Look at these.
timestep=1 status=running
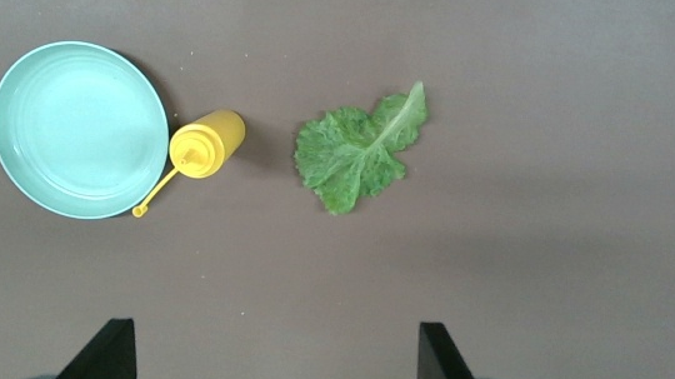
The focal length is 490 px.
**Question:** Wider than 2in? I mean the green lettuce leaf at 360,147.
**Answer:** Yes.

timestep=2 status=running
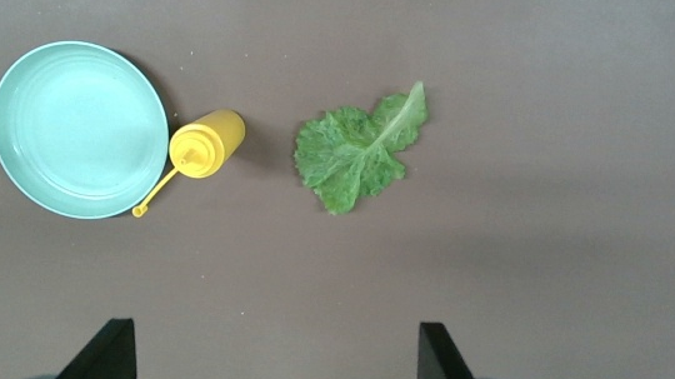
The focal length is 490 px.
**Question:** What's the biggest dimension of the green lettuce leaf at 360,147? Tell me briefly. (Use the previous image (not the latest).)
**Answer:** It's 6.2in long.

